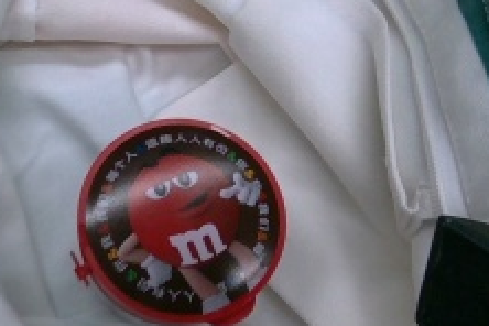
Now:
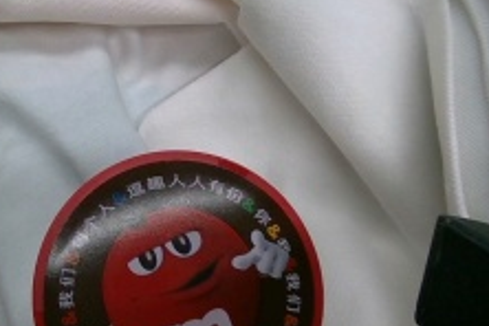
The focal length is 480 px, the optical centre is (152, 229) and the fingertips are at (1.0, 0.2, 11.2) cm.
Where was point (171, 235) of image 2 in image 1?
[176, 173]
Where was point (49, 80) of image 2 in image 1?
[79, 86]
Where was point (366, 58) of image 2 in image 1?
[327, 68]
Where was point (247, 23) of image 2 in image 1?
[235, 41]
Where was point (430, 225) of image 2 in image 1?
[380, 197]
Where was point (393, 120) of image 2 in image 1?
[348, 115]
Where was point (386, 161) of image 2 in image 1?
[343, 147]
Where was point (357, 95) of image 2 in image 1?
[321, 96]
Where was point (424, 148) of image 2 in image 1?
[371, 136]
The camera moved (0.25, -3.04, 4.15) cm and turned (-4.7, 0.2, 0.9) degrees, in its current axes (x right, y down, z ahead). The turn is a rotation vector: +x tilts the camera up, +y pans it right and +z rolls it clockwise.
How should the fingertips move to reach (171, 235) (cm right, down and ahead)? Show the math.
Match in image 1: (176, 173)
Lens distortion: small
With the camera's turn undone = (176, 173) rotated by (4.7, -0.2, -0.9) degrees = (173, 132)
Shift in y = 132 - 235 = -103 px
Pixels from centre = 132 - 229 = -97 px
Depth = (focal length * move down - pixels from centre * move ahead) / shift = (480 * (-3.04) - (-97) * 4.15) / (-103) = (-1459.2 - (-402.55)) / (-103) = -1056.65 / (-103) = 10.3 cm
Right of the camera = (x - centre x) * depth / focal length = (171 - 152) * 10.3 / 480 = 0.4 cm
Down from the camera = (y - centre y) * depth / focal length = (235 - 229) * 10.3 / 480 = 0.1 cm
From the fingertips = (right, down, depth) - fingertips = (0.4, 0.1, 10.3) - (1.0, 0.2, 11.2) = (-0.6, -0.1, -0.9) cm
Is that point where the fingertips would close? yes
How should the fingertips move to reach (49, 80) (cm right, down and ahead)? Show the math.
Match in image 1: (79, 86)
Lens distortion: small
With the camera's turn undone = (79, 86) rotated by (4.7, -0.2, -0.9) degrees = (73, 43)
Shift in y = 43 - 80 = -37 px
Pixels from centre = 43 - 229 = -186 px
Depth = (focal length * move down - pixels from centre * move ahead) / shift = (480 * (-3.04) - (-186) * 4.15) / (-37) = (-1459.2 - (-771.9)) / (-37) = -687.3 / (-37) = 18.6 cm
Right of the camera = (x - centre x) * depth / focal length = (49 - 152) * 18.6 / 480 = -4.0 cm
Down from the camera = (y - centre y) * depth / focal length = (80 - 229) * 18.6 / 480 = -5.8 cm
From the fingertips = (right, down, depth) - fingertips = (-4.0, -5.8, 18.6) - (1.0, 0.2, 11.2) = (-5.0, -6.0, 7.4) cm
Is that point where the fingertips would close? no
